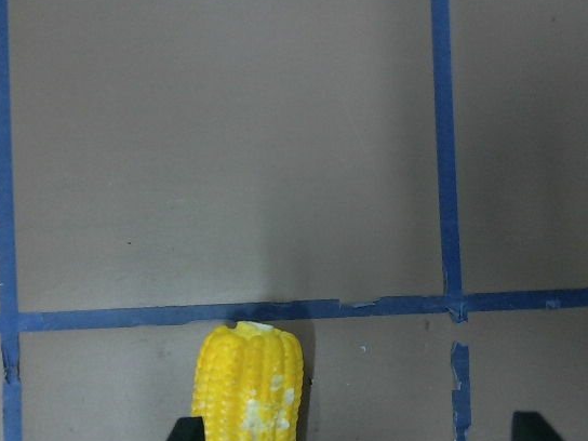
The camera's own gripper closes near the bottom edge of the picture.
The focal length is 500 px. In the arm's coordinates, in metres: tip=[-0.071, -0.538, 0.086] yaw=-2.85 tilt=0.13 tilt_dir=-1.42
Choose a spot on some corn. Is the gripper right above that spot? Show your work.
Corn: at (249, 374)
Going straight down, the gripper lands at: (337, 368)
Gap right in the picture ≈ -0.039 m
Gap up in the picture ≈ 0.005 m
Picture right, in the arm's axes = (cos(yaw), sin(yaw)) = (cos(-2.85), sin(-2.85)) = (-0.958, -0.287)
Picture up, in the arm's axes = (-sin(yaw), cos(yaw)) = (0.287, -0.958)
Move = gap right × picture right + gap up × picture up = -0.039 × (-0.958, -0.287) + 0.005 × (0.287, -0.958) = (0.039, 0.006) m
Target = tip + move = (-0.071, -0.538) + (0.039, 0.006) = (-0.032, -0.532) m
Length of the move = √(0.039² + 0.006²) = 0.039 m
Lined up (within 0.02 m)? 0.039 ≥ 0.02, so no
